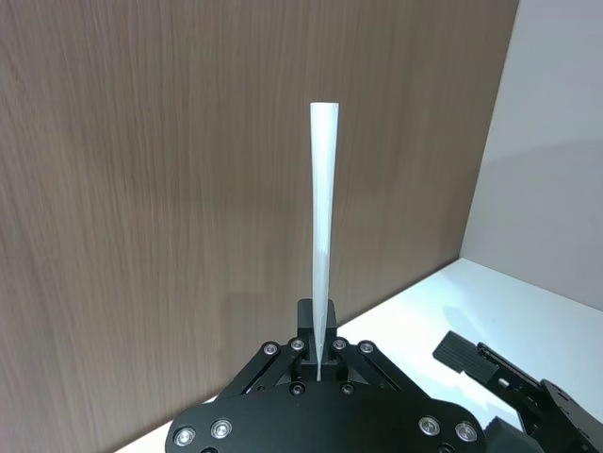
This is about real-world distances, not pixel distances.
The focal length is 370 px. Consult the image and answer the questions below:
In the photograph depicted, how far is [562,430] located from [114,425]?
0.312 m

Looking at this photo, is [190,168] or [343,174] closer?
[190,168]

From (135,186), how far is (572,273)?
62.4 centimetres

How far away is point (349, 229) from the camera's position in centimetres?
41.8

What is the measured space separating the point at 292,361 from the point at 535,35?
591 mm

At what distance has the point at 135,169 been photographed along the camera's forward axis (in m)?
0.234

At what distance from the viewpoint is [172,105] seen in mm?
237

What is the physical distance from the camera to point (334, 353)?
0.138 meters

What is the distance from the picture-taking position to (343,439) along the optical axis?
91mm

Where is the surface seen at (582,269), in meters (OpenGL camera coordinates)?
(0.425, -0.058, -0.557)

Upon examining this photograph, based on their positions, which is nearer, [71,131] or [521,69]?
[71,131]

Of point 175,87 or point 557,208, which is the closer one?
point 175,87

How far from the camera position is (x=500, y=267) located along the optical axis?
64.3 cm

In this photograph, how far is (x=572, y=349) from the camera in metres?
0.480

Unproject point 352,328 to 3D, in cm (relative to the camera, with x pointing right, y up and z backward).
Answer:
(6.8, -13.0, -49.5)

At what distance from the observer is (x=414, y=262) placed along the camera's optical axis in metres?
0.569

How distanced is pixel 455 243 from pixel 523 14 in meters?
0.359
